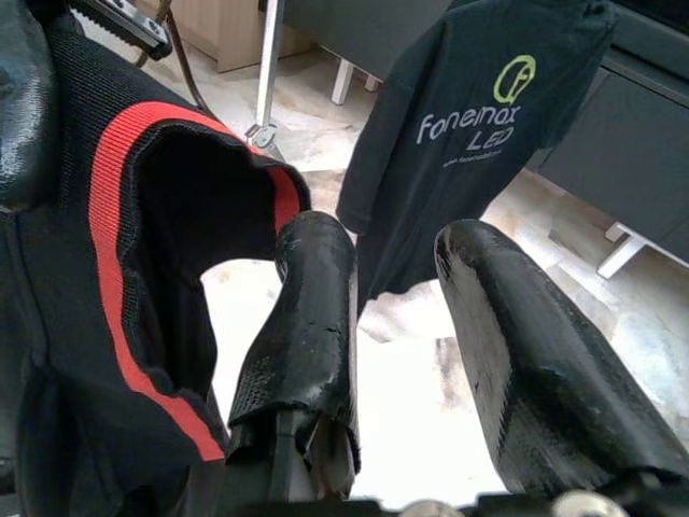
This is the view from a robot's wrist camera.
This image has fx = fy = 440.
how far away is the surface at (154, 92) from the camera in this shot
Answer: From the viewpoint of this photo, the surface at (154, 92) is 11.9 centimeters away.
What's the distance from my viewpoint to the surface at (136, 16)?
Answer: The depth of the surface at (136, 16) is 15.4 centimeters.
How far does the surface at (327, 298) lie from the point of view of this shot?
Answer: Looking through the camera, the surface at (327, 298) is about 6.9 centimeters away.
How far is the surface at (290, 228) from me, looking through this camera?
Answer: Seen from the camera, the surface at (290, 228) lies at a depth of 9.0 centimeters.
